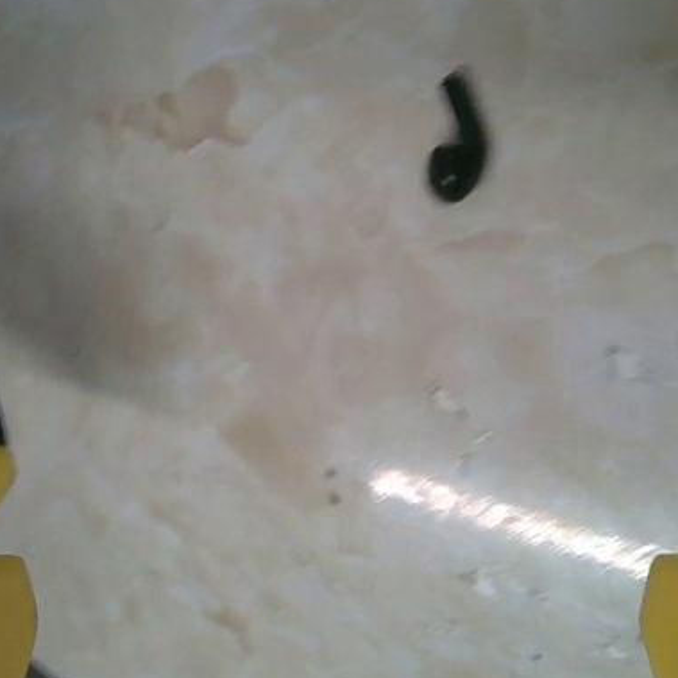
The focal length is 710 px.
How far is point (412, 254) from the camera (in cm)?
20.1
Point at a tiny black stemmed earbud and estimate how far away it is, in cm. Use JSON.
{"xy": [455, 163], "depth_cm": 18.2}
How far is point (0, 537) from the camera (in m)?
0.37
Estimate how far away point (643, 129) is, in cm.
16.1
